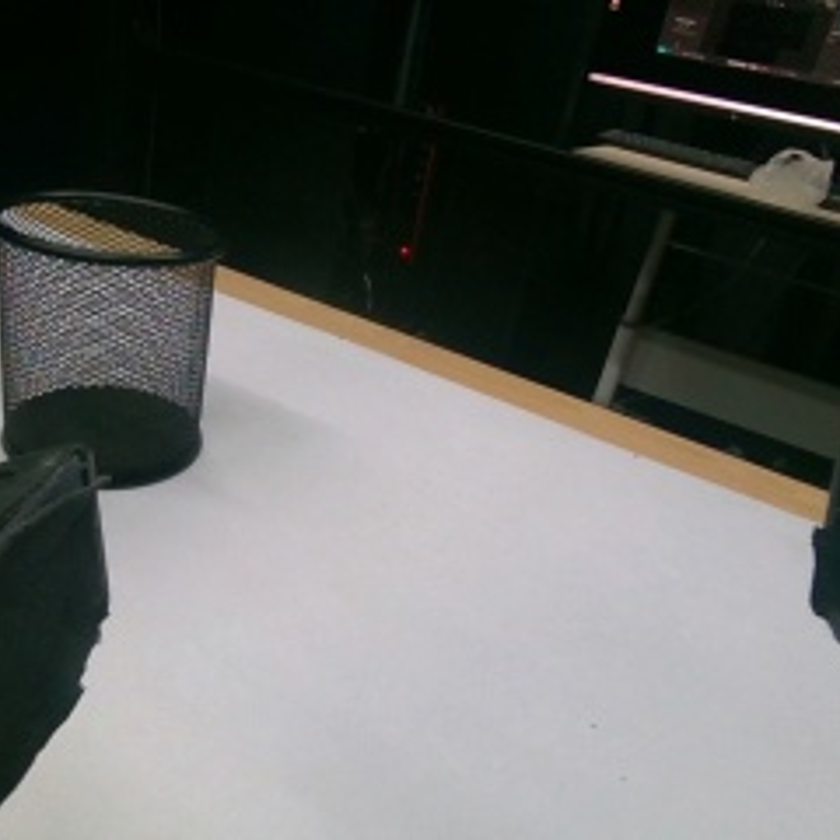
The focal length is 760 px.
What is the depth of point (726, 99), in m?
1.478
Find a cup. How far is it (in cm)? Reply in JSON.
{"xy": [99, 330], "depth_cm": 27.6}
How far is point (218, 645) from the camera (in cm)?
24.7
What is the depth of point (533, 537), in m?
0.340
